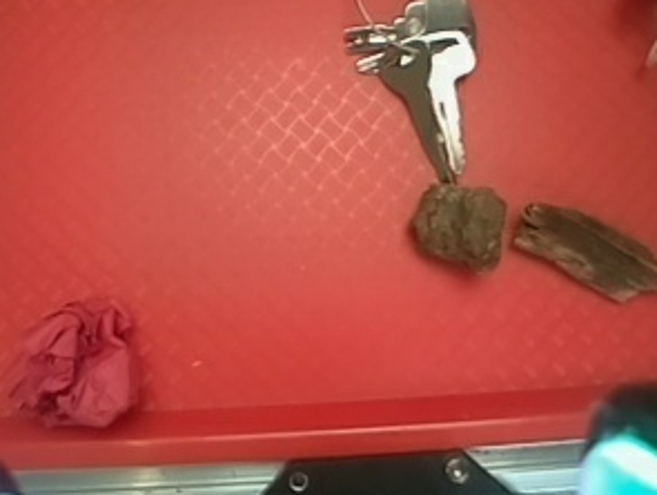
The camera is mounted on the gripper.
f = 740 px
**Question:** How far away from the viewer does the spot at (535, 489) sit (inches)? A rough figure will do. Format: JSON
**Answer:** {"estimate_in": 12}

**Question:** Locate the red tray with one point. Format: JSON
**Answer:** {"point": [50, 94]}

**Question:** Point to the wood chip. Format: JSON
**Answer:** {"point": [591, 253]}

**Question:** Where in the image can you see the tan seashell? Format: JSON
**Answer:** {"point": null}

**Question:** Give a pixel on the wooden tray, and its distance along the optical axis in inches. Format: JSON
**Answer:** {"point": null, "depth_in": null}

